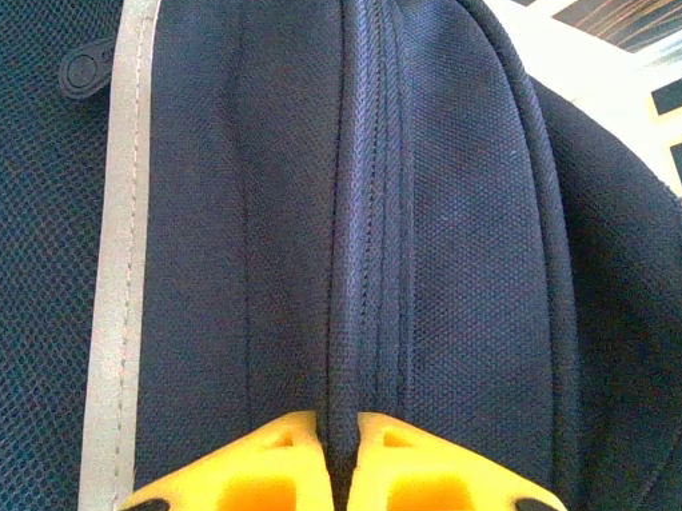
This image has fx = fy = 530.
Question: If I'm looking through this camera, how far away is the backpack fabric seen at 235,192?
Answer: Approximately 11.7 cm.

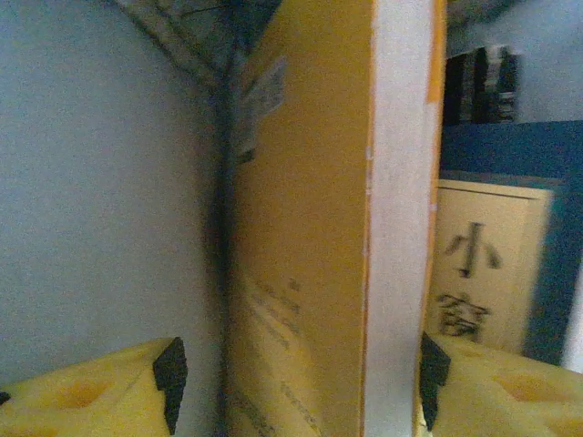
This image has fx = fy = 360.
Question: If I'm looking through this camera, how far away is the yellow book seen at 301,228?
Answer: Approximately 10.1 cm.

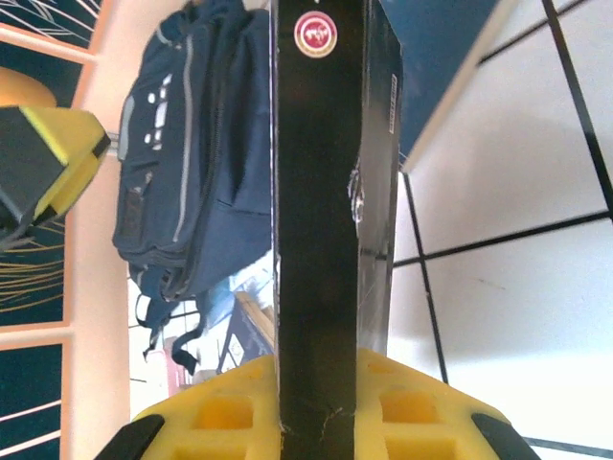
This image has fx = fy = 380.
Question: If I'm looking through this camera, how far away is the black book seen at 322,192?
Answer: Approximately 5.9 cm.

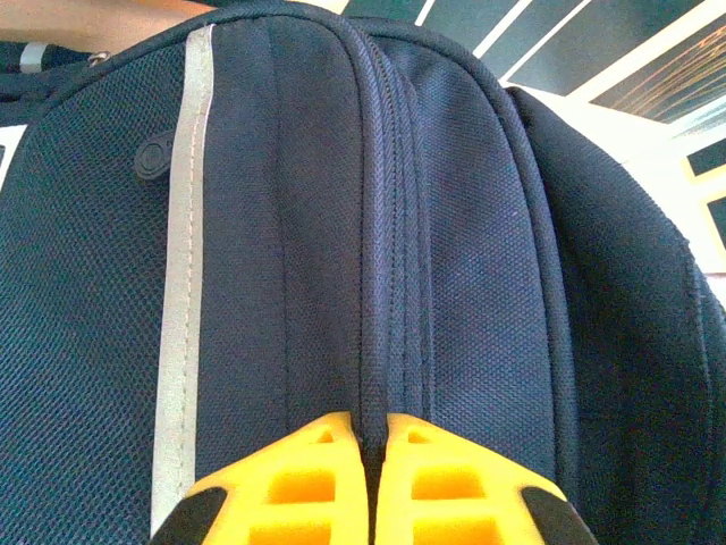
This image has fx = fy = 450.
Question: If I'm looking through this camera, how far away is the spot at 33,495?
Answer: Approximately 10.9 cm.

